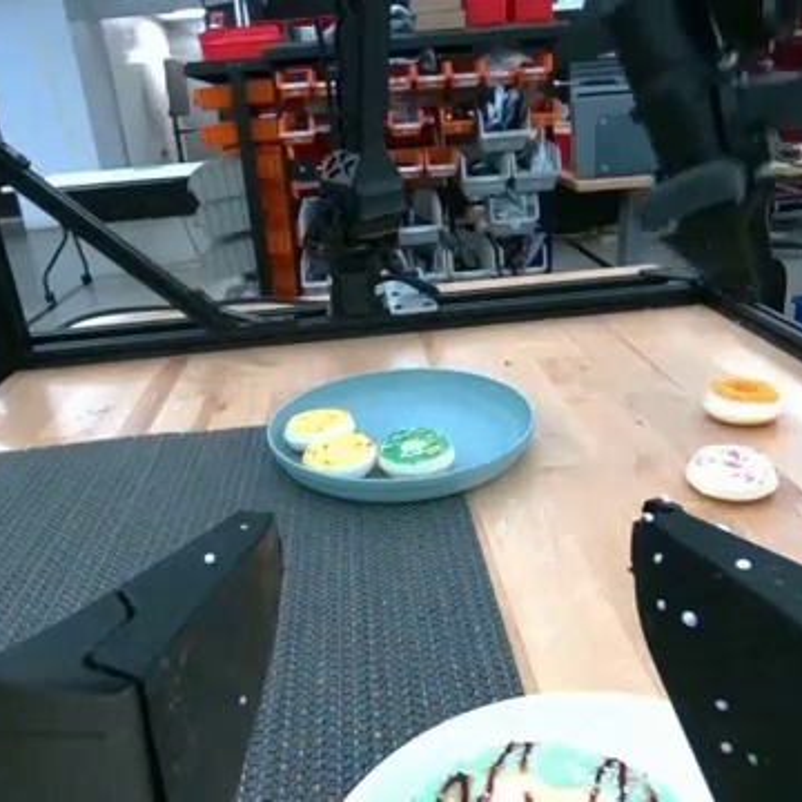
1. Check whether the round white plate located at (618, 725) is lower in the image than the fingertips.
Yes
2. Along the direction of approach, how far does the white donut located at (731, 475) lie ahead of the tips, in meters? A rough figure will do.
About 0.27 meters
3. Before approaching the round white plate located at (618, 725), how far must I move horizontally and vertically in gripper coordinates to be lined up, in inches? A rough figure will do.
3 inches right, then 5 inches down
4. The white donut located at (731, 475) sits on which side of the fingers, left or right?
Right
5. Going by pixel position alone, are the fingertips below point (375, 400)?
Yes
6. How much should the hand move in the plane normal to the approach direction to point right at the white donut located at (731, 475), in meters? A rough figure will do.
0.18 meters right, then 0.12 meters down
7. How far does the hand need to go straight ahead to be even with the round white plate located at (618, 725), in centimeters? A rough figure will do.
About 10 centimeters
